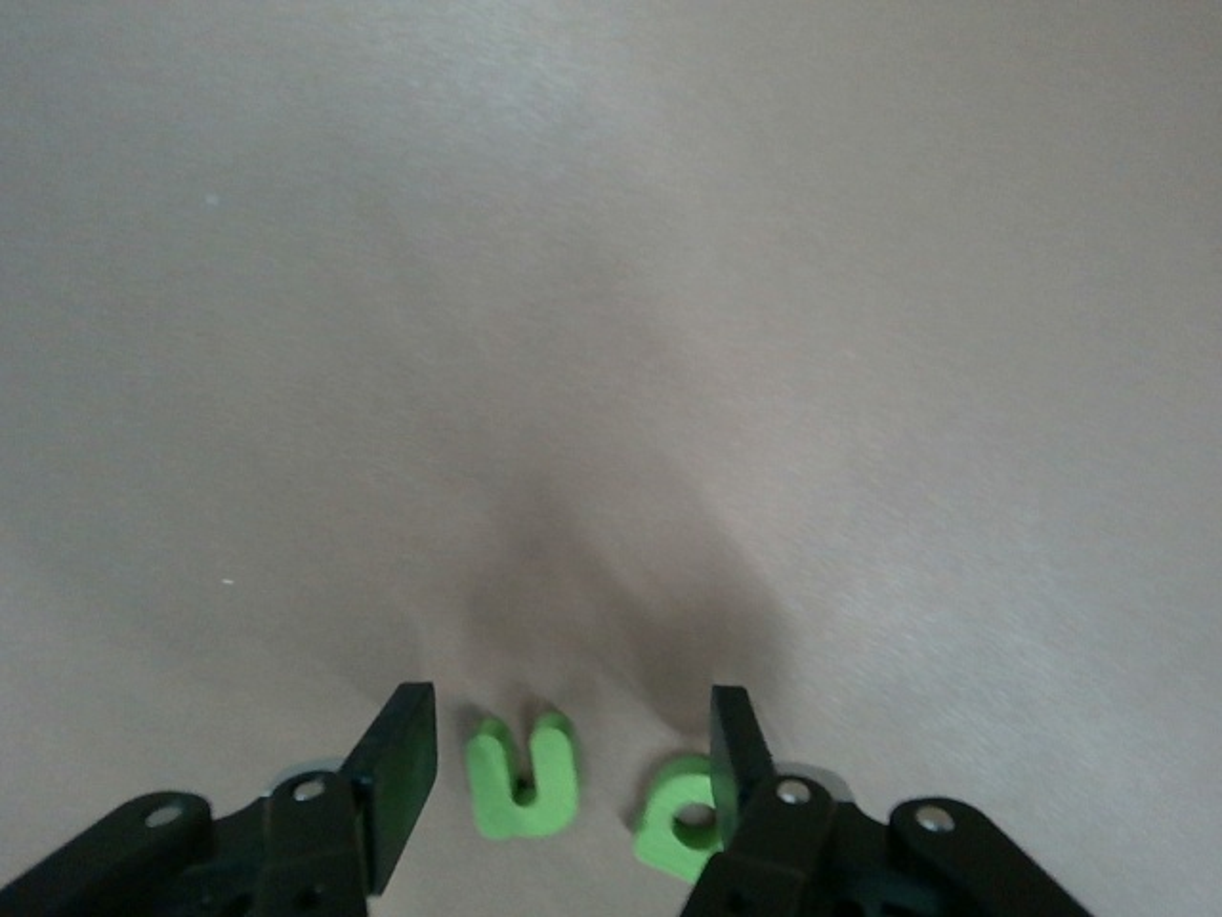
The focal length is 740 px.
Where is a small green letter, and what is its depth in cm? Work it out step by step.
Pixel: (510, 810)
Opposite edges: (470, 781), (576, 771)
Apparent span = sqrt((576 - 470)^2 + (781 - 771)^2) = 106 px
Real span ≈ 2.3 cm
Depth = focal length * real span / apparent span = 740 * 2.3 / 106 = 16.1 cm
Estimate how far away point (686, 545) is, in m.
0.16
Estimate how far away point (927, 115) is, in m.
0.15
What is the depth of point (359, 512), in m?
0.16
